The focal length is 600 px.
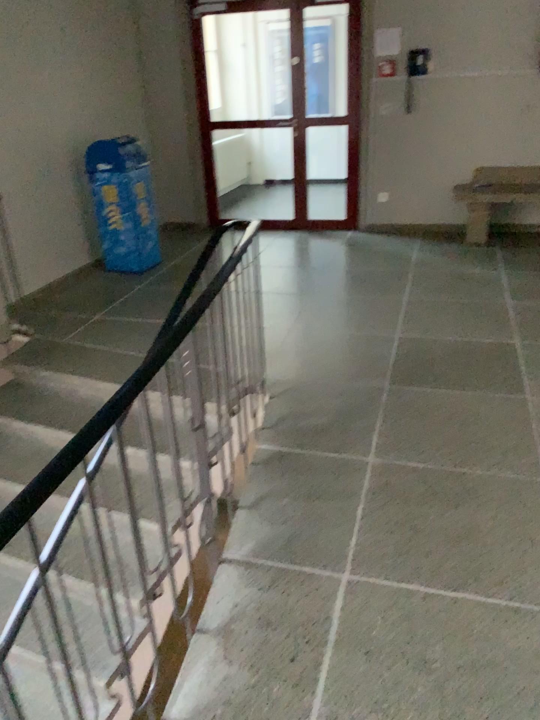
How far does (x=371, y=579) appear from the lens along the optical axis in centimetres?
196

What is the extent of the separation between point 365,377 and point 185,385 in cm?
103

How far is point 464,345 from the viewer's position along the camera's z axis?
11.6ft

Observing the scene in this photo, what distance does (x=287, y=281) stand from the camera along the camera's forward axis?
190 inches

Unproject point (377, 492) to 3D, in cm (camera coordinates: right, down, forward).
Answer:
(43, 56, 238)

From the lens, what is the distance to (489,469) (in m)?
2.46

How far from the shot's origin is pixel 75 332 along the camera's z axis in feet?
13.3

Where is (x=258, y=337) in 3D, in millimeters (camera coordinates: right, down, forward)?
(-56, -82, 3340)

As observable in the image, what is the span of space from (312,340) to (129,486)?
4.74 feet

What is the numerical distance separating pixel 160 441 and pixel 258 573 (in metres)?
1.08

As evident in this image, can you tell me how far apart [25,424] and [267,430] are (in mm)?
1559

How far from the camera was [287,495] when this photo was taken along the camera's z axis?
2.40m

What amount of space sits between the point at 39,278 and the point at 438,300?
3.07 m

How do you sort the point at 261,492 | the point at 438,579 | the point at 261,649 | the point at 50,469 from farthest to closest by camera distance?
the point at 261,492 → the point at 438,579 → the point at 261,649 → the point at 50,469

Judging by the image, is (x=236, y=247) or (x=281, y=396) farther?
(x=281, y=396)

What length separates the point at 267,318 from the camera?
4.11 m

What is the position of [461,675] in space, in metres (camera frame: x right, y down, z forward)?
(0.53, 0.89, 1.64)

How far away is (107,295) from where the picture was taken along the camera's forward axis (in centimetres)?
468

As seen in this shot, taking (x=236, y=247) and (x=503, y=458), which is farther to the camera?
(x=236, y=247)

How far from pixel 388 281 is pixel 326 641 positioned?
334 cm

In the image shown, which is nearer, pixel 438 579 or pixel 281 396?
pixel 438 579

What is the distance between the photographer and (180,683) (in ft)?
5.47

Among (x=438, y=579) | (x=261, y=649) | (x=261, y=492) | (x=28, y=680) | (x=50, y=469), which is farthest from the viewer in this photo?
(x=28, y=680)
